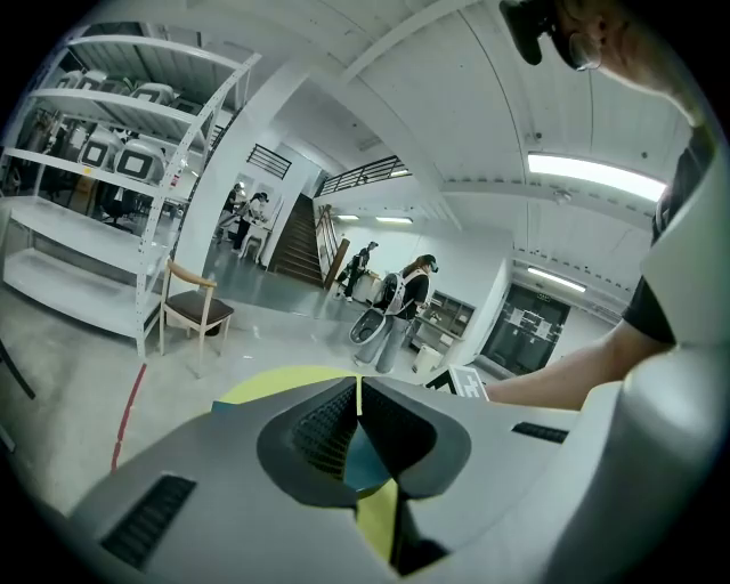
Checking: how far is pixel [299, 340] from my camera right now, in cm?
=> approximately 195.8 cm
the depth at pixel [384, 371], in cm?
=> approximately 207.2 cm
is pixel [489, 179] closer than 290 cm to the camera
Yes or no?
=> yes
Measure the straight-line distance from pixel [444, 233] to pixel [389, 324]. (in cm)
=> approximately 273.3 cm
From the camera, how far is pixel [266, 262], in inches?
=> approximately 123.1 in
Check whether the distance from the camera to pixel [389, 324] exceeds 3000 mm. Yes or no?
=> no
